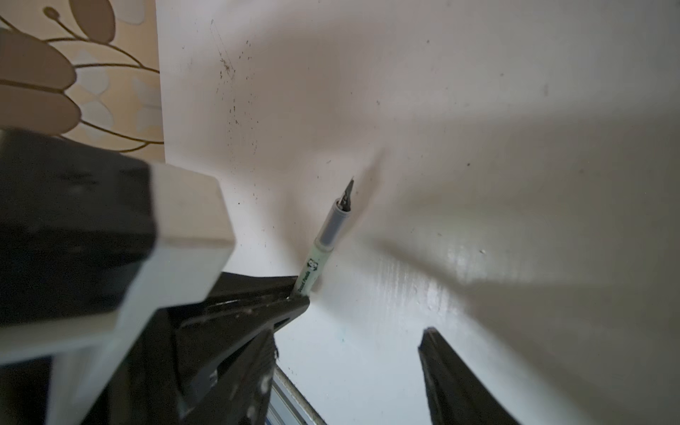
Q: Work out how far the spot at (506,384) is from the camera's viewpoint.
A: about 0.099 m
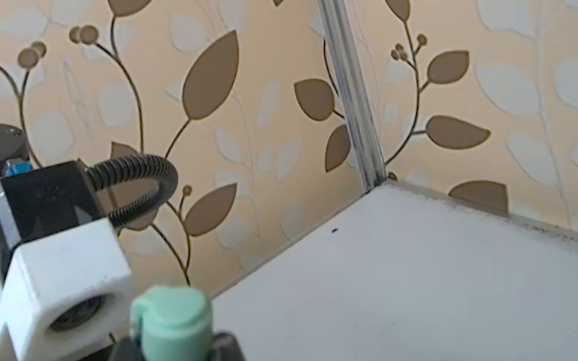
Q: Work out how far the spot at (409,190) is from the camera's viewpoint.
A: about 0.929 m
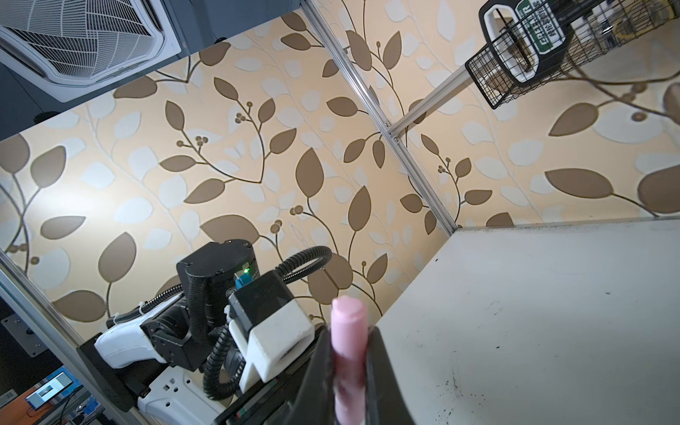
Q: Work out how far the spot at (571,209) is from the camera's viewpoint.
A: about 0.567 m
